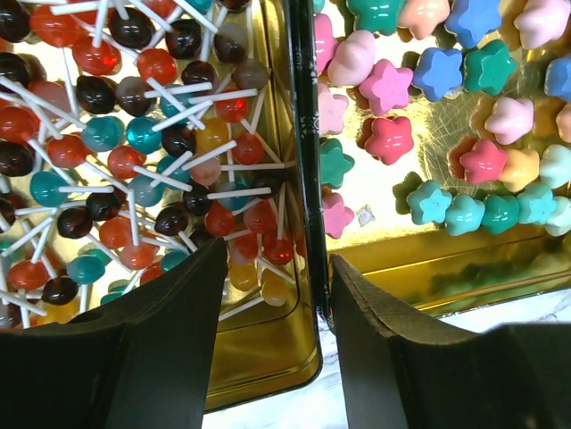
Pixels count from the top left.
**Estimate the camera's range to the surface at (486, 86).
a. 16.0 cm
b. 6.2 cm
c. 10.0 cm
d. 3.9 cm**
a

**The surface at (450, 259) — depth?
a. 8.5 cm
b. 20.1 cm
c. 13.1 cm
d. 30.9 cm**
b

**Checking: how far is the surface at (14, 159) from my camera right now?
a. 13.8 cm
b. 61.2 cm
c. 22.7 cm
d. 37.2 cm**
a

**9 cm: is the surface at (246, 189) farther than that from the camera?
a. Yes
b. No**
a

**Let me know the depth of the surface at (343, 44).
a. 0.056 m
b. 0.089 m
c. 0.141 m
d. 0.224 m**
c

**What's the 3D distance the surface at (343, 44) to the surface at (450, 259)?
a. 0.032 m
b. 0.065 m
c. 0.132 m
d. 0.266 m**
c

